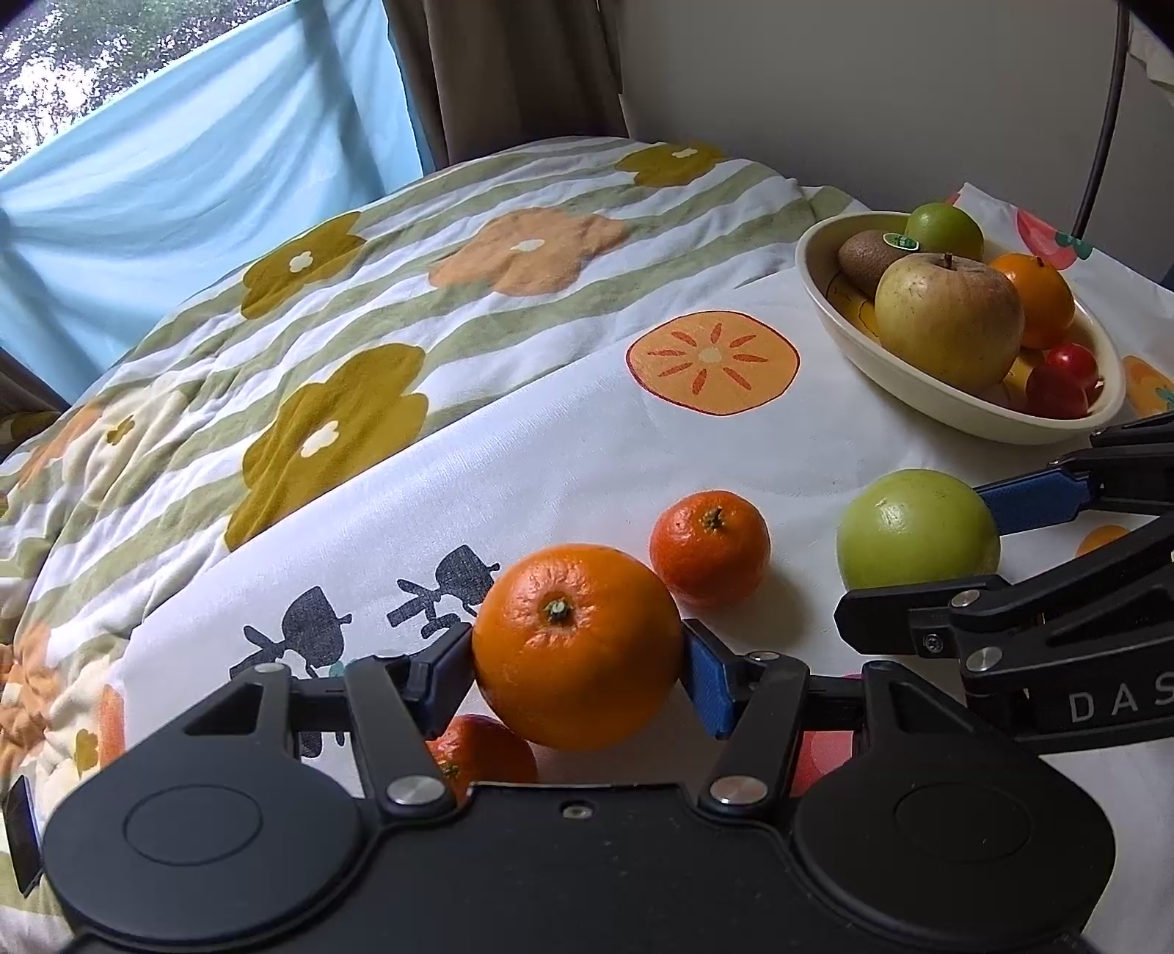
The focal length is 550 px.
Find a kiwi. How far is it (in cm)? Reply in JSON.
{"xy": [866, 253], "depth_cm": 24.4}
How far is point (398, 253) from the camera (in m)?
0.798
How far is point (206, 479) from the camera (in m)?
0.565
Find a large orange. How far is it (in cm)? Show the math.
Pixel: (577, 634)
Edge pixels: (475, 661), (681, 632)
Size in the image = √((681 - 475)² + (661 - 632)²) = 208 px
Real size ≈ 5.1 cm
Depth = focal length × real size / size in the image = 550 × 5.1 / 208 = 13.5 cm
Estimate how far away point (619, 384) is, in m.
0.255
